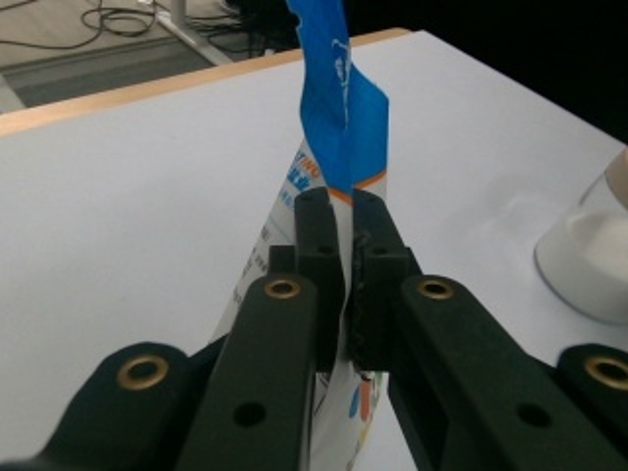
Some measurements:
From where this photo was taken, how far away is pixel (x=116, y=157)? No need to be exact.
0.29 metres or so.
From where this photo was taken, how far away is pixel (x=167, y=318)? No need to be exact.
0.22 metres or so.
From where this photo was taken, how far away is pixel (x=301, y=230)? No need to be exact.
0.10 metres or so.
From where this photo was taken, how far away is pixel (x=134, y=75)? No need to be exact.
1.53 metres or so.
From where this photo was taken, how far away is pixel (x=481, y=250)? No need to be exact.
0.31 metres or so.
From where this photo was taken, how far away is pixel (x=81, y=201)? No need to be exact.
0.25 metres or so.
